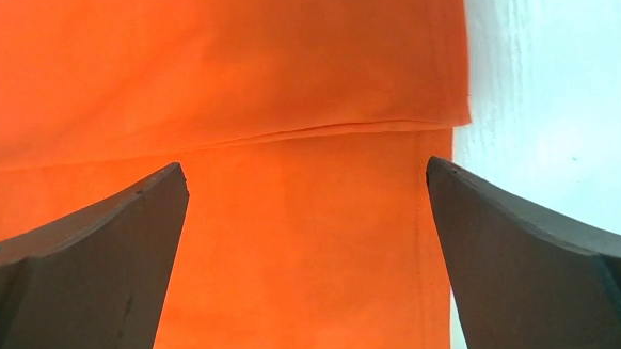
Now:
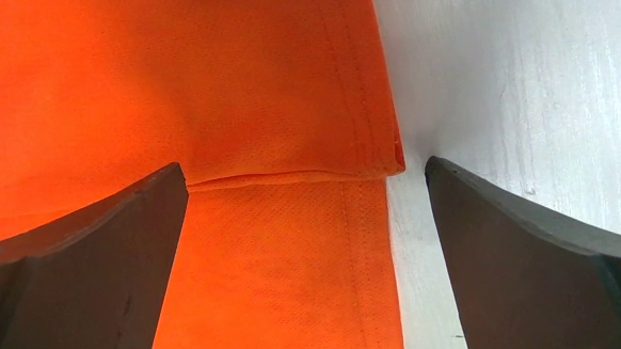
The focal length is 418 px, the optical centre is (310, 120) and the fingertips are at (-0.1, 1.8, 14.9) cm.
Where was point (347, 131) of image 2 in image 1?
[433, 87]
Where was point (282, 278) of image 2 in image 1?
[356, 221]
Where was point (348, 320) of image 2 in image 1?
[407, 263]
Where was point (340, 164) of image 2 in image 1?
[422, 115]
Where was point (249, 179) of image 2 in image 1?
[345, 127]
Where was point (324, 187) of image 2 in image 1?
[404, 136]
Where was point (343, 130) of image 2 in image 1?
[429, 87]
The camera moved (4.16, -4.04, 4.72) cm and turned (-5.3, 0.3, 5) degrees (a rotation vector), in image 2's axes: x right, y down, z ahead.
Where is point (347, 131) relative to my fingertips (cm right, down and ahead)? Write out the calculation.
In image 1: (433, 87)
Lens distortion: small
Corrected for the turn = (433, 87) rotated by (5.3, -0.3, -5) degrees = (427, 37)
Parallax in y = 37 − 131 = -94 px
Pixels from centre = 37 − 120 = -83 px
Depth = (focal length × move down − pixels from centre × move ahead) / parallax = (418 × (-4.04) − (-83) × 4.72) / (-94) = (-1688.72 − (-391.76)) / (-94) = -1296.96 / (-94) = 13.8 cm
Right of the camera = (x − centre x) × depth / focal length = (347 − 310) × 13.8 / 418 = 1.2 cm
Down from the camera = (y − centre y) × depth / focal length = (131 − 120) × 13.8 / 418 = 0.4 cm
From the fingertips = (right, down, depth) − fingertips = (1.2, 0.4, 13.8) − (-0.1, 1.8, 14.9) = (1.3, -1.4, -1.1) cm
Would closing now pinch that exact spot? maybe
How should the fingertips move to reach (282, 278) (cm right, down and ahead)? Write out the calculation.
In image 1: (356, 221)
Lens distortion: small
Corrected for the turn = (356, 221) rotated by (5.3, -0.3, -5) degrees = (360, 177)
Parallax in y = 177 − 278 = -101 px
Pixels from centre = 177 − 120 = 57 px
Depth = (focal length × move down − pixels from centre × move ahead) / parallax = (418 × (-4.04) − 57 × 4.72) / (-101) = (-1688.72 − 269.04) / (-101) = -1957.76 / (-101) = 19.4 cm
Right of the camera = (x − centre x) × depth / focal length = (282 − 310) × 19.4 / 418 = -1.3 cm
Down from the camera = (y − centre y) × depth / focal length = (278 − 120) × 19.4 / 418 = 7.3 cm
From the fingertips = (right, down, depth) − fingertips = (-1.3, 7.3, 19.4) − (-0.1, 1.8, 14.9) = (-1.2, 5.5, 4.5) cm
Would closing now pinch that exact spot? no
